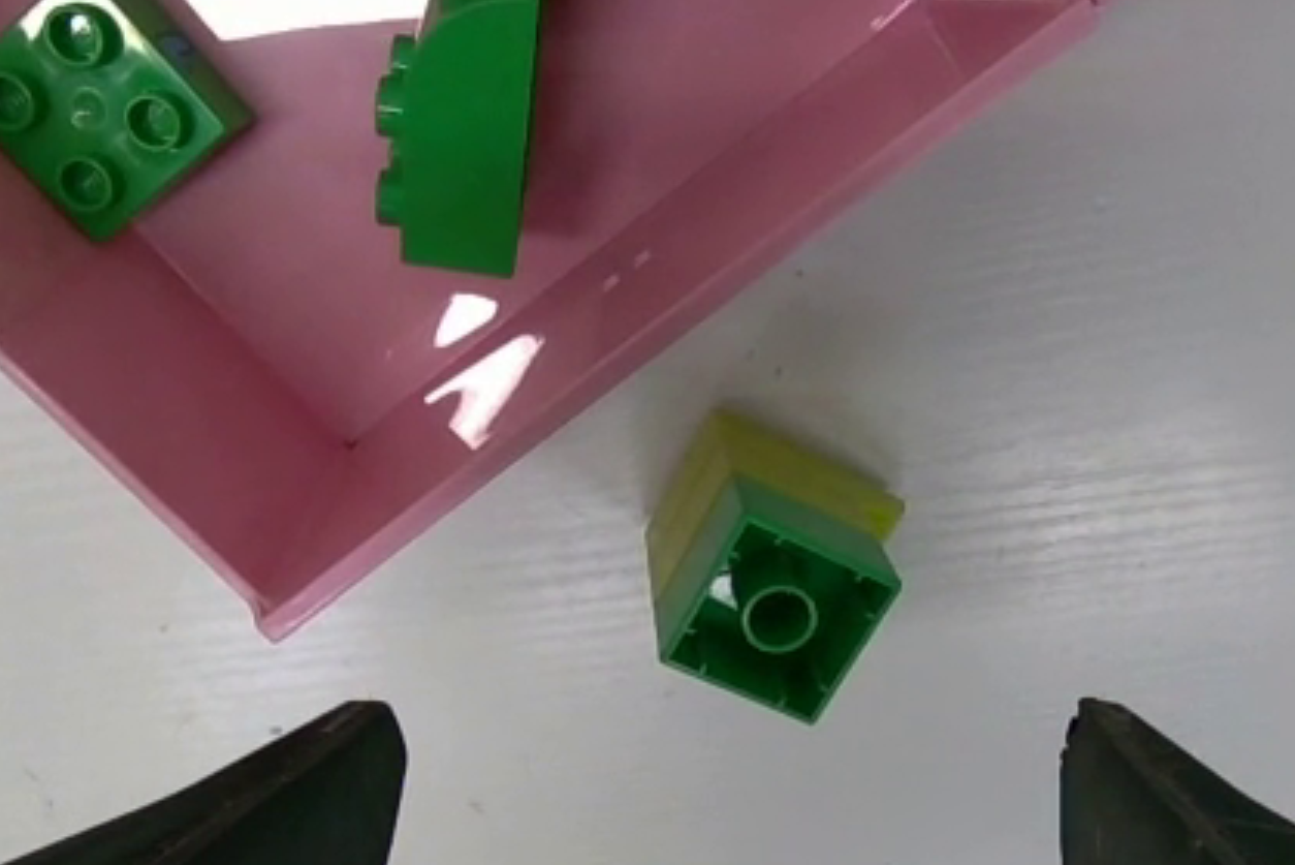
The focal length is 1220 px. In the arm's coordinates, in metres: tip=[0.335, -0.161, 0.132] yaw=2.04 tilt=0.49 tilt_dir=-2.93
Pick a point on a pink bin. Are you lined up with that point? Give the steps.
Pink bin: at (779, 17)
Where the gripper would land: (635, 452)
Gap right in the picture: about 0.028 m
Gap up in the picture: about 0.084 m
Picture right, in the arm's axes = (cos(yaw), sin(yaw)) = (cos(2.04), sin(2.04)) = (-0.452, 0.892)
Picture up, in the arm's axes = (-sin(yaw), cos(yaw)) = (-0.892, -0.452)
Move = gap right * picture right + gap up * picture up = 0.028 * (-0.452, 0.892) + 0.084 * (-0.892, -0.452) = (-0.088, -0.013) m
New position = tip + move = (0.335, -0.161) + (-0.088, -0.013) = (0.247, -0.174) m
Distance to move = sqrt((-0.088)^2 + (-0.013)^2) = 0.089 m
Lined up (within 0.02 m)? 0.089 >= 0.02, so no
